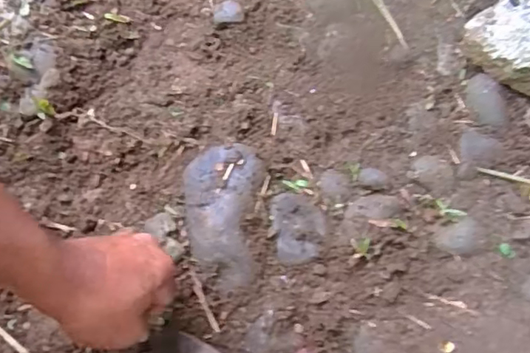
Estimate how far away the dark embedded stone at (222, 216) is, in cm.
49.6
